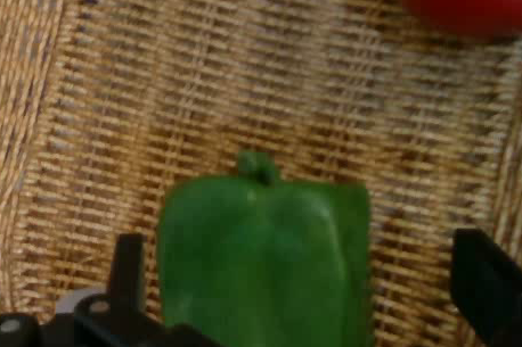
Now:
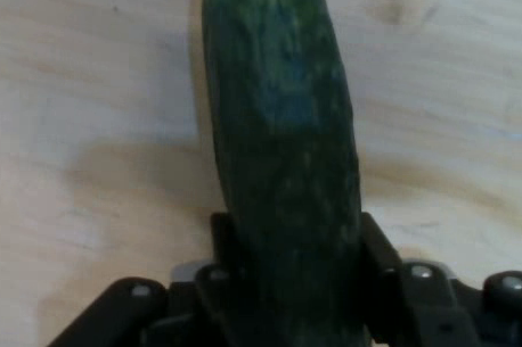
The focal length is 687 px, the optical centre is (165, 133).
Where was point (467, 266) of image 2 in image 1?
out of view
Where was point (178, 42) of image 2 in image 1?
out of view
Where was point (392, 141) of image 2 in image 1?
out of view
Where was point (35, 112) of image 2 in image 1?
out of view
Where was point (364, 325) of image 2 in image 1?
out of view
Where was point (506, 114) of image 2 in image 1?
out of view
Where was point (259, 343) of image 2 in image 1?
on the gripper
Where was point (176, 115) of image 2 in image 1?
out of view
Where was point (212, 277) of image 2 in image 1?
on the gripper
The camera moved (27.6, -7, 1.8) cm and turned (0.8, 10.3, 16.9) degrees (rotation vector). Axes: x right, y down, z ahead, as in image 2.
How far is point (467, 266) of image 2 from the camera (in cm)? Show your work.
Match in image 1: out of view, so can't triangulate
Estimated depth ≈ 22.3 cm
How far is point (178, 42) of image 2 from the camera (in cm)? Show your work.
Match in image 1: out of view, so can't triangulate
Estimated depth ≈ 23.8 cm
